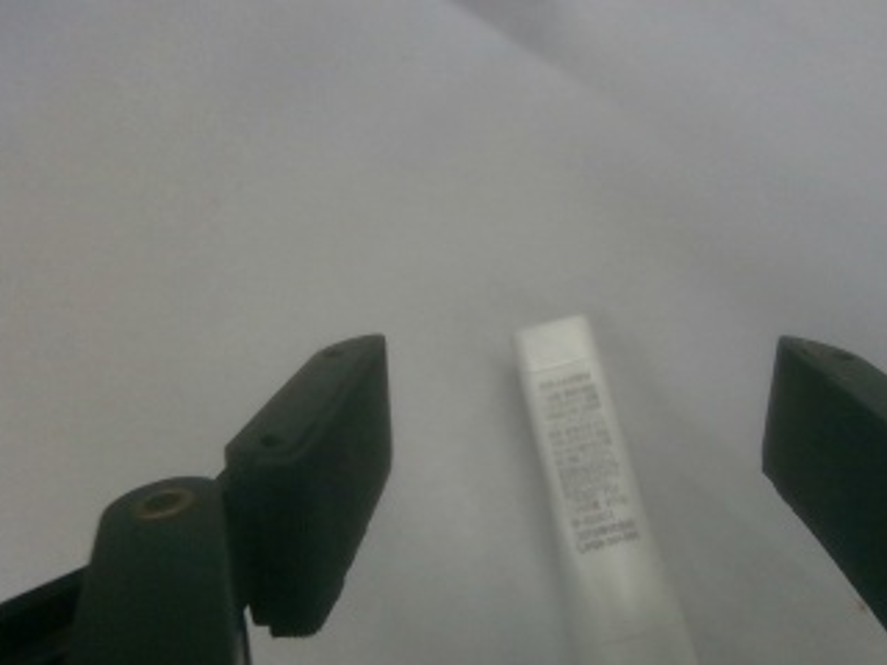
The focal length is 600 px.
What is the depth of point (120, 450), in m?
0.166
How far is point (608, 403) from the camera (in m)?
0.136
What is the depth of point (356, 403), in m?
0.081
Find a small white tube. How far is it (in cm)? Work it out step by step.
Position in the image: (625, 602)
Edges: (552, 514), (637, 488)
Apparent span = √((637 - 552)² + (514 - 488)²) = 89 px
Actual span ≈ 1.9 cm
Depth = focal length × actual span / apparent span = 600 × 1.9 / 89 = 12.8 cm
